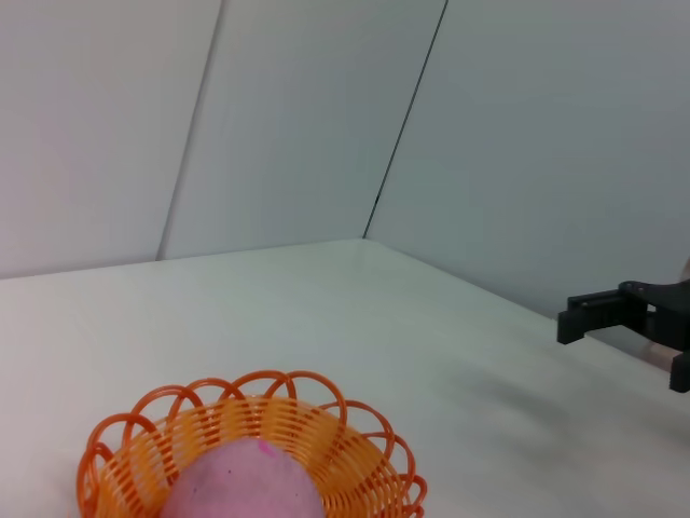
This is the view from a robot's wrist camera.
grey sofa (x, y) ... grey sofa not found
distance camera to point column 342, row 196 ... 82.1 centimeters
